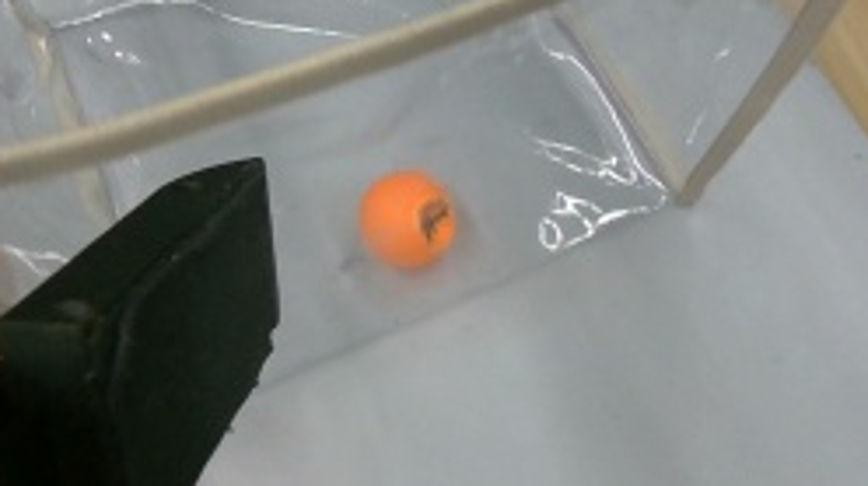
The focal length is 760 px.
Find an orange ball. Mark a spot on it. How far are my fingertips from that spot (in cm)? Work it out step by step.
Where the fingertips would meet: pixel (583, 197), depth ≈ 11.2 cm
Orange ball: pixel (407, 222), depth ≈ 32.1 cm
Ahead = object depth − fingertip depth = 32.1 − 11.2 = 20.9 cm
Right of the fingertips ≈ -5.8 cm
Down from the fingertips ≈ 2.3 cm
Straight-line distance = √(ahead² + right² + down²) = √(20.9² + (-5.8)² + 2.3²) = 21.8 cm
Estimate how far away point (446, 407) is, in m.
0.313
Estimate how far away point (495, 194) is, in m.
0.354
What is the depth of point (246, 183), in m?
0.084
